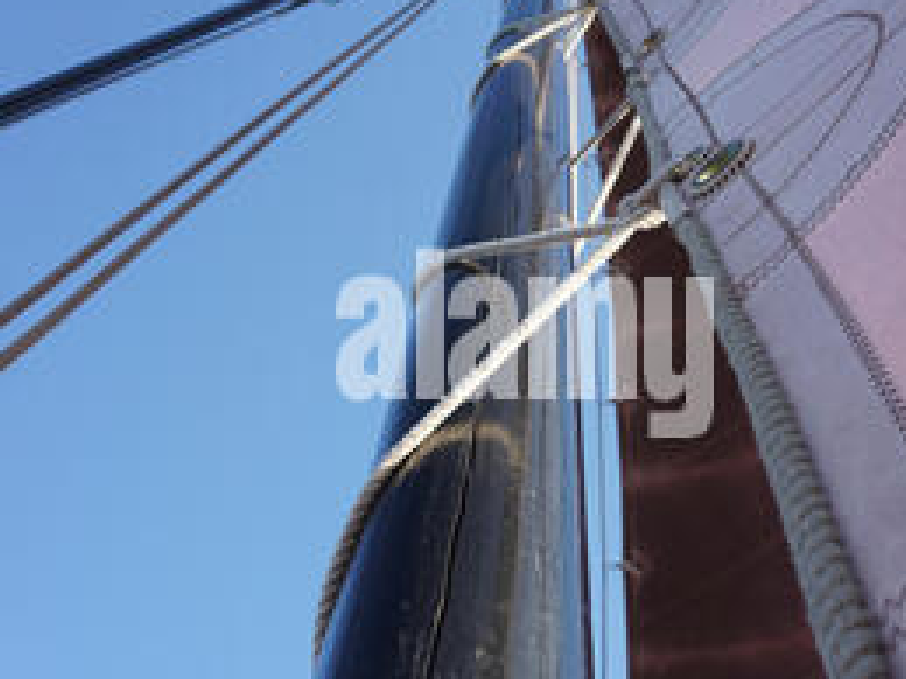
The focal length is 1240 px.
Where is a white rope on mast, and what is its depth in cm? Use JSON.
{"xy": [459, 400], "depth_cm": 89.3}
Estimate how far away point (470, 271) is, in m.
1.16
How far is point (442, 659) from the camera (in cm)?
70.3
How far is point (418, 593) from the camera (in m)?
0.75
